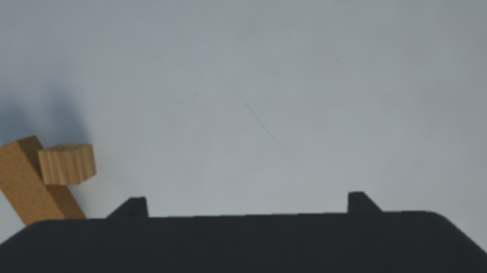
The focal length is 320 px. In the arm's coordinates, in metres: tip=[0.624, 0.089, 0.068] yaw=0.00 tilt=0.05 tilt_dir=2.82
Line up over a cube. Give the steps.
Cube: at (67, 163)
Going straight down, the gripper lands at: (263, 143)
Error right in the picture ≈ -0.162 m
Error up in the picture ≈ -0.008 m
Picture right, in the arm's axes = (cos(yaw), sin(yaw)) = (cos(0.00), sin(0.00)) = (1.000, 0.000)
Picture up, in the arm's axes = (-sin(yaw), cos(yaw)) = (0.000, 1.000)
Move = error right × picture right + error up × picture up = -0.162 × (1.000, 0.000) + (-0.008) × (0.000, 1.000) = (-0.162, -0.008) m
Goal = tip + move = (0.624, 0.089) + (-0.162, -0.008) = (0.462, 0.081) m
Distance to move = √((-0.162)² + (-0.008)²) = 0.162 m
Lined up to begin with (within 0.02 m)? 0.162 ≥ 0.02, so no
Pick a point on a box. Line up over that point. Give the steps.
Box: at (30, 183)
Going straight down, the gripper lands at: (263, 143)
Error right in the picture ≈ -0.202 m
Error up in the picture ≈ -0.027 m
Picture right, in the arm's axes = (cos(yaw), sin(yaw)) = (cos(0.00), sin(0.00)) = (1.000, 0.000)
Picture up, in the arm's axes = (-sin(yaw), cos(yaw)) = (0.000, 1.000)
Move = error right × picture right + error up × picture up = -0.202 × (1.000, 0.000) + (-0.027) × (0.000, 1.000) = (-0.202, -0.027) m
Goal = tip + move = (0.624, 0.089) + (-0.202, -0.027) = (0.422, 0.062) m
Distance to move = √((-0.202)² + (-0.027)²) = 0.204 m
Lined up to begin with (within 0.02 m)? 0.204 ≥ 0.02, so no
